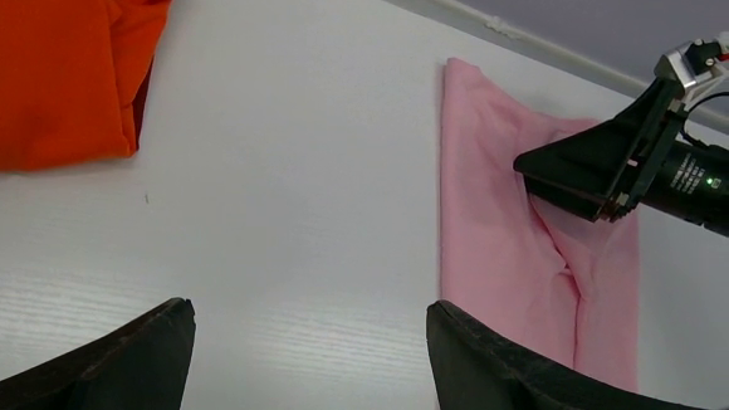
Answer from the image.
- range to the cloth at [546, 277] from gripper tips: 15.1 inches
